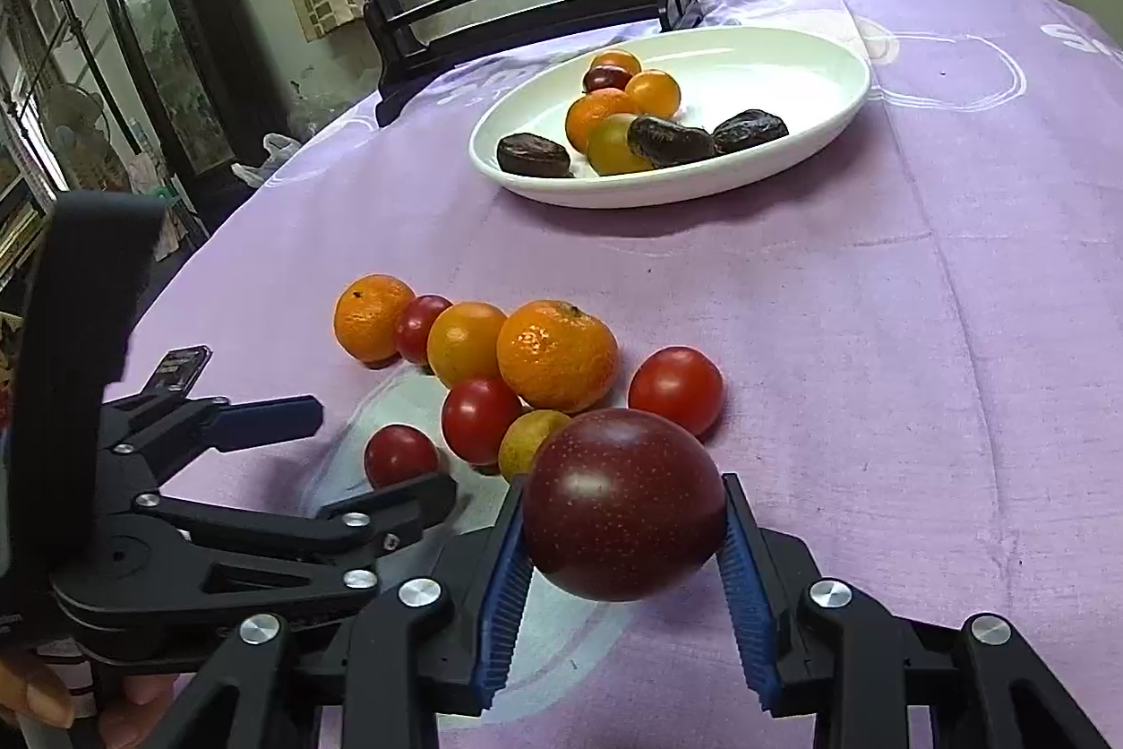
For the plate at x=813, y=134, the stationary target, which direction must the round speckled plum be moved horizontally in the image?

right

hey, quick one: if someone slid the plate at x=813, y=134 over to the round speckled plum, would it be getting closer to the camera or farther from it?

closer

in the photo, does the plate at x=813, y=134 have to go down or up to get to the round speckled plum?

down

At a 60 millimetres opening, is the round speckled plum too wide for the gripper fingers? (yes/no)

no

